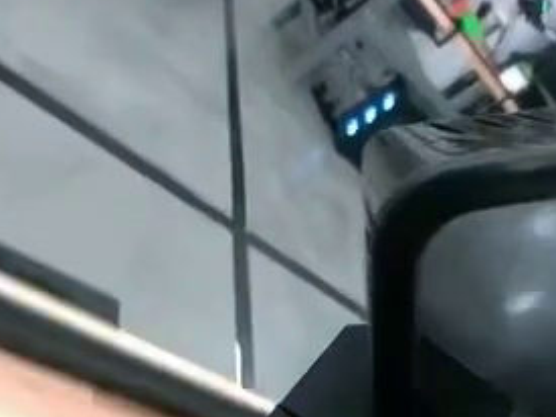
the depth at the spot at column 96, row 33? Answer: 2.3m
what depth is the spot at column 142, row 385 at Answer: 0.4m
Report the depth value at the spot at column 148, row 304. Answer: 1.7m
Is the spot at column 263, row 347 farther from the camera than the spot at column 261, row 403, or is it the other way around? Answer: The spot at column 263, row 347
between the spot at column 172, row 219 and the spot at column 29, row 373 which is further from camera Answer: The spot at column 172, row 219
